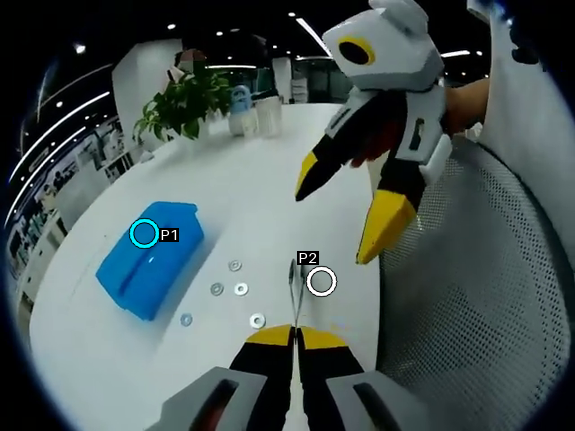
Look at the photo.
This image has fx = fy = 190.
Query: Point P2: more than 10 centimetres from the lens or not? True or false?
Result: True
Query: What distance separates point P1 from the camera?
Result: Approximately 24.1 centimetres
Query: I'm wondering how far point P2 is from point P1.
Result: Approximately 28.8 centimetres
